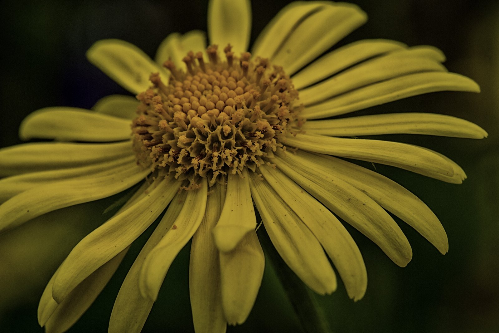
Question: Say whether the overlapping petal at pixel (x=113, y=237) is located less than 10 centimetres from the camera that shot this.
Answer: yes

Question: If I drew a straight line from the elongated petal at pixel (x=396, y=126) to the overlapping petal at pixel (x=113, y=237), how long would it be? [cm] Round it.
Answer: Close to 3 centimetres.

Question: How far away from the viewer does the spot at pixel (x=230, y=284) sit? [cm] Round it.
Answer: That's 6 centimetres.

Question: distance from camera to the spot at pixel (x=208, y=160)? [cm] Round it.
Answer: Maybe 7 centimetres.

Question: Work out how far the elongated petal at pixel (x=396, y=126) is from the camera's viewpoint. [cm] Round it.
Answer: Close to 7 centimetres.

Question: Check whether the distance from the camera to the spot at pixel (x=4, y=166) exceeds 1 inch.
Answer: yes

